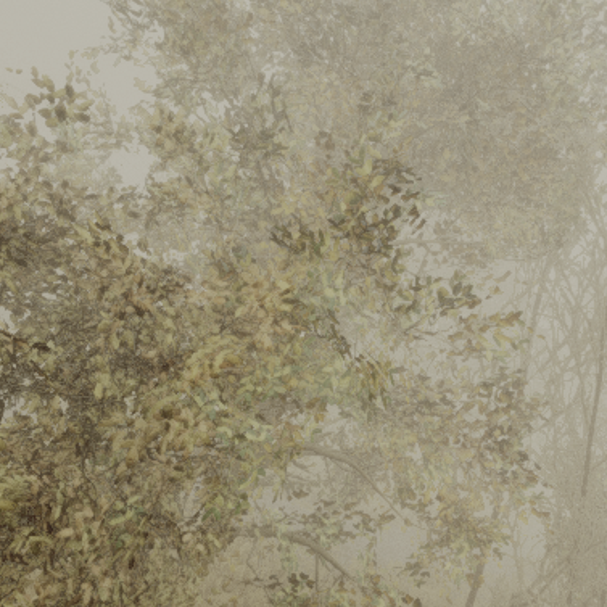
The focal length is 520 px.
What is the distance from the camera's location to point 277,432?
5.73m

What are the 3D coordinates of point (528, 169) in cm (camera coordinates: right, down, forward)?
(339, -201, 715)

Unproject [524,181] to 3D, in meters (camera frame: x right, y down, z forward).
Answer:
(3.48, -1.94, 7.53)

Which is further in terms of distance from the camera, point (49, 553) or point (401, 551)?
point (401, 551)

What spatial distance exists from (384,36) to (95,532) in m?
6.40

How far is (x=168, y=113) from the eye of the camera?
14.4 feet

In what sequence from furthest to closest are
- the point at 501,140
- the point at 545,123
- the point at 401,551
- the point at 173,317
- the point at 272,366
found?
the point at 401,551 > the point at 545,123 > the point at 501,140 > the point at 173,317 > the point at 272,366

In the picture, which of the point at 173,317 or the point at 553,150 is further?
the point at 553,150

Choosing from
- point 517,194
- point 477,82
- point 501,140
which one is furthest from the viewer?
point 517,194

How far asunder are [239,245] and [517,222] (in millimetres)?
4730

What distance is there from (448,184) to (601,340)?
3.36 m

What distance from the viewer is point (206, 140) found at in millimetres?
4729

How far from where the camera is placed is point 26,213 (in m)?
4.88

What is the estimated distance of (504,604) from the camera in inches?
277

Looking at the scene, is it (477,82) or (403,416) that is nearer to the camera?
(477,82)

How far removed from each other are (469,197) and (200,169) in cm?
458

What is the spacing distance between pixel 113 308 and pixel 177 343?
117cm

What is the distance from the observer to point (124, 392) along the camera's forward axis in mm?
4581

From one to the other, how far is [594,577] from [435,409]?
453 centimetres

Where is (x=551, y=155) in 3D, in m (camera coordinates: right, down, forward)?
(3.96, -2.37, 7.53)

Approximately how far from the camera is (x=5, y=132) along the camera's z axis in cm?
438

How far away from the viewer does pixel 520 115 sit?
672 centimetres

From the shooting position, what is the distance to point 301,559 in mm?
13356
